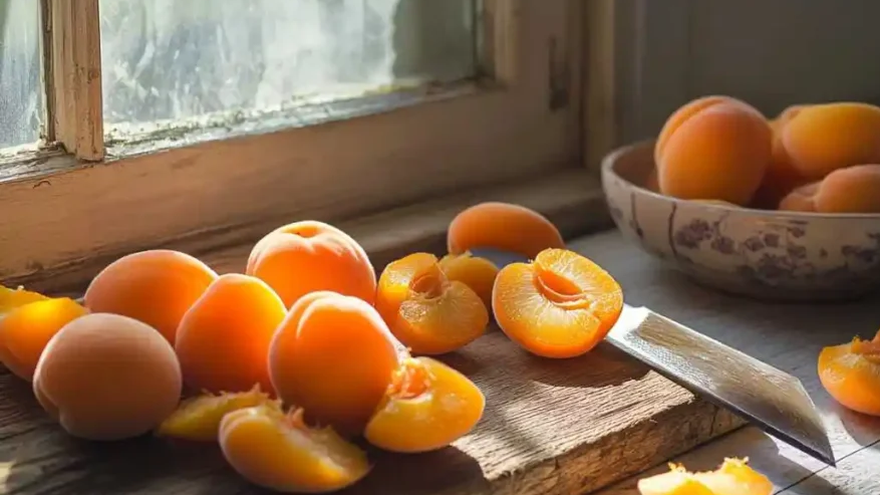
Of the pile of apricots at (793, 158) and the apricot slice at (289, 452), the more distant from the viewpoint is the pile of apricots.
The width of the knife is 2.0 centimetres.
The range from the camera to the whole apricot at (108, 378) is 67.0 centimetres.
